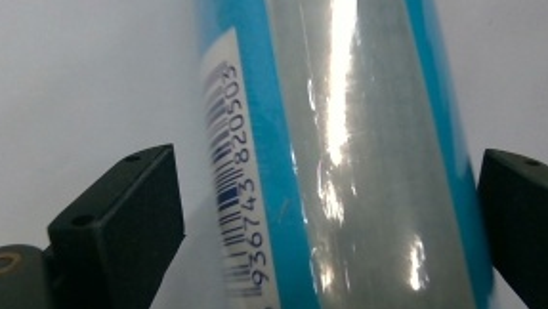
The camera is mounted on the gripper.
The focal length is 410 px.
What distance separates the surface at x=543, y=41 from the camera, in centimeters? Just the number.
13.4
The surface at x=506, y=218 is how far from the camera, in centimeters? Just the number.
8.5
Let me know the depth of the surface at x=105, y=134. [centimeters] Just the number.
13.0
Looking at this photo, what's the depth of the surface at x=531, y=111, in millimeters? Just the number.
128
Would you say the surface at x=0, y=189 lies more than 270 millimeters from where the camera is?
no
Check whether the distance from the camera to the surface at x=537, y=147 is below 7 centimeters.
no
